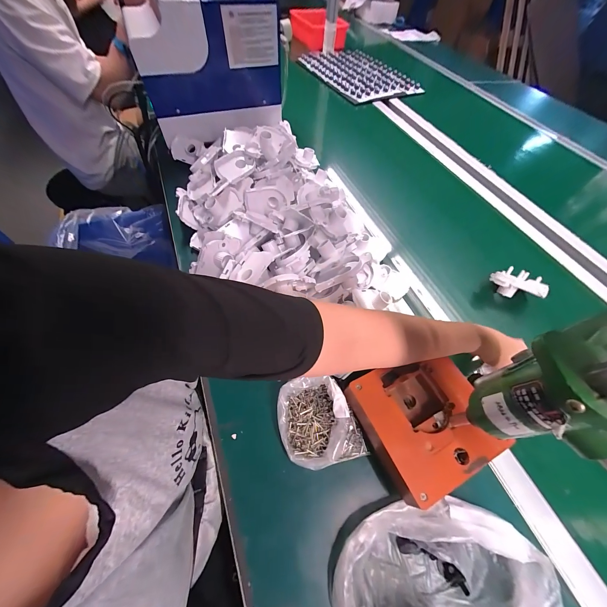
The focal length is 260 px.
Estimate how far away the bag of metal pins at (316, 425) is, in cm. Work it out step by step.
Edge pixels: (301, 377), (329, 466)
Real span: about 13.1 cm
Span in the image = sqrt((329 - 301)^2 + (466 - 377)^2) = 93 px
Depth = focal length * real span / span in the image = 260 * 13.1 / 93 = 36.6 cm
